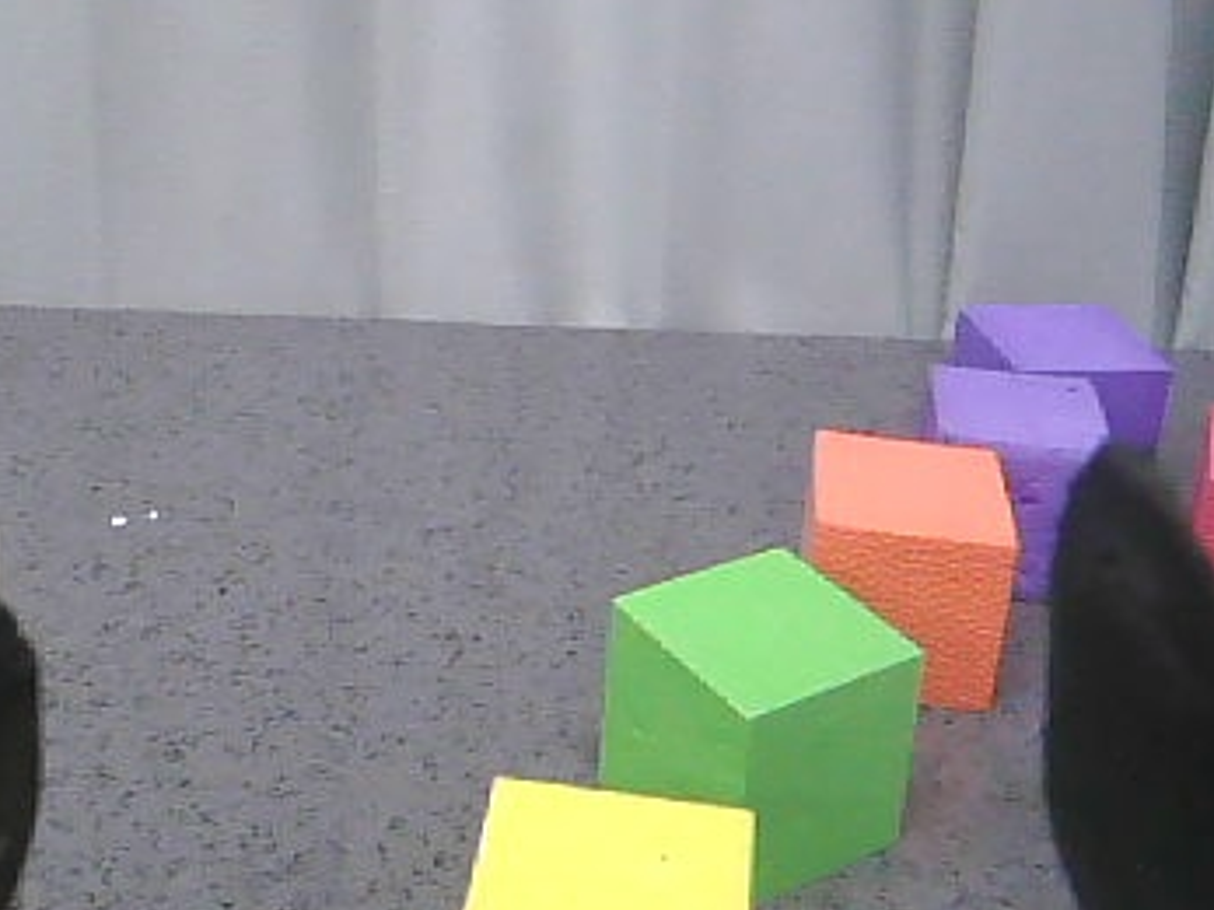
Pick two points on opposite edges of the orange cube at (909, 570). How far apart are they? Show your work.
Actual size ~ 6.1 cm
Edges: (808, 558), (1012, 584)
Apparent size = sqrt((1012 - 808)**2 + (584 - 558)**2) = 206 px
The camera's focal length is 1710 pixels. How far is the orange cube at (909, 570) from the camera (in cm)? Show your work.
Distance = focal length * actual size / apparent size = 1710 * 6.1 / 206 = 50.6 cm
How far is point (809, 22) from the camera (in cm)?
73.9
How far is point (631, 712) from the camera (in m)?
0.468
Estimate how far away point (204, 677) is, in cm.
53.0
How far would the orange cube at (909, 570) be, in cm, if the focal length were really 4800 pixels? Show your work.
Distance = focal length * actual size / apparent size = 4800 * 6.1 / 206 = 142.1 cm
